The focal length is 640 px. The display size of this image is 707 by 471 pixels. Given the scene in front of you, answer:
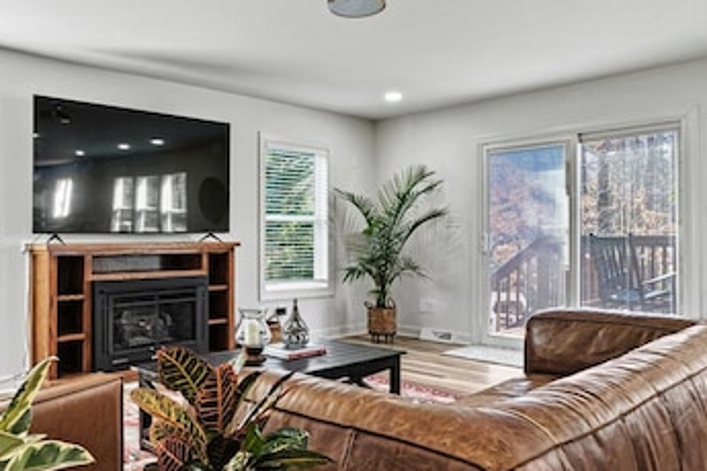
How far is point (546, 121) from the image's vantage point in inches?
225

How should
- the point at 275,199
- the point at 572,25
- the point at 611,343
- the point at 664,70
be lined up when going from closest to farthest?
the point at 611,343 → the point at 572,25 → the point at 664,70 → the point at 275,199

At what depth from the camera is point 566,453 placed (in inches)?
45.9

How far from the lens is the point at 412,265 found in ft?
21.3

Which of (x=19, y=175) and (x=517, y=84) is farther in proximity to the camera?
(x=517, y=84)

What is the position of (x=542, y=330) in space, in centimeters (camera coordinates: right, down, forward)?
(87, 45, 309)

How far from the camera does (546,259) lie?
5789 millimetres

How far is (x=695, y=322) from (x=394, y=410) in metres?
1.87

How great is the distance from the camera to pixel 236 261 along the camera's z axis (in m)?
5.59

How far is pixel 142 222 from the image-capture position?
4831mm

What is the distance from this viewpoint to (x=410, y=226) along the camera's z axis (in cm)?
652

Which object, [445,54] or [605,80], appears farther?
[605,80]

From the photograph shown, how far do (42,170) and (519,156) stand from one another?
4.05 metres

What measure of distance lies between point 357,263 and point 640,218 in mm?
2631

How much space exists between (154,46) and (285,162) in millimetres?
2175

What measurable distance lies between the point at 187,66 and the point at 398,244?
9.12 ft

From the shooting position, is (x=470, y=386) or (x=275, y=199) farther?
(x=275, y=199)

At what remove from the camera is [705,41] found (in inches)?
176

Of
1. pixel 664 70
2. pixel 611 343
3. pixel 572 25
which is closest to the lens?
pixel 611 343

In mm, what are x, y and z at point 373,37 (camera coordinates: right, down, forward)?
(116, -1281, 4173)

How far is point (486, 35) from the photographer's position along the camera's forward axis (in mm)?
4195

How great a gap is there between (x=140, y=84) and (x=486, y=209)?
330 cm

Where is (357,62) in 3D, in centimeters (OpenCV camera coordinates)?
(1, -127, 472)
